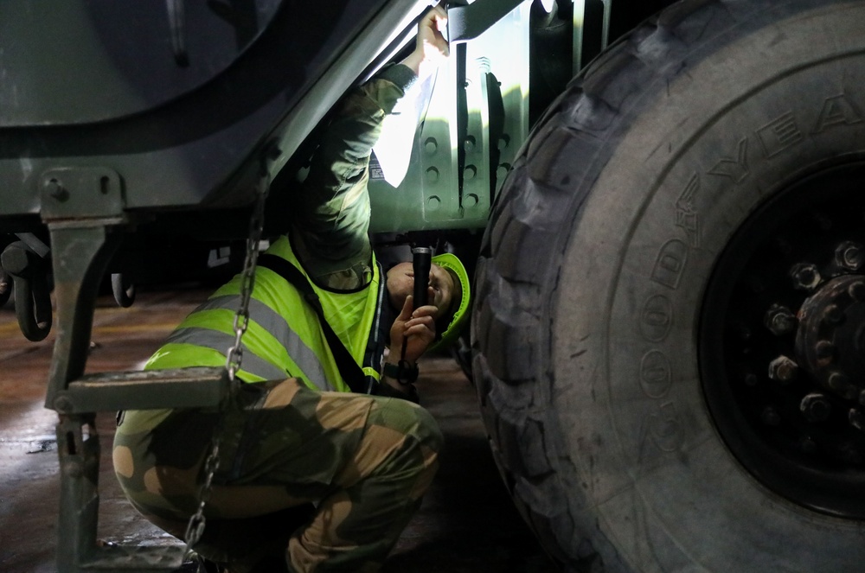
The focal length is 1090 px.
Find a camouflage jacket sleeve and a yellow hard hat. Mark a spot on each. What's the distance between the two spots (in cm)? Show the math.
Camouflage jacket sleeve: at (346, 185), depth ~ 240.6 cm
Yellow hard hat: at (464, 300), depth ~ 275.4 cm
Gap across the image ~ 37.3 cm
Depth gap = 275.4 - 240.6 = 34.8 cm
Straight-line distance = sqrt(gap across the image**2 + depth gap**2) = sqrt(37.3**2 + 34.8**2) = 51.0 cm
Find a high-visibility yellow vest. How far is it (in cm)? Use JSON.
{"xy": [281, 330], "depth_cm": 240.8}
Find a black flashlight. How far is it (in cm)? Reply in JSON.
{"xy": [421, 274], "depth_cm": 251.1}
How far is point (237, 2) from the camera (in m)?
1.846
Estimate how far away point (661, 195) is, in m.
1.921
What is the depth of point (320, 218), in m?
2.412
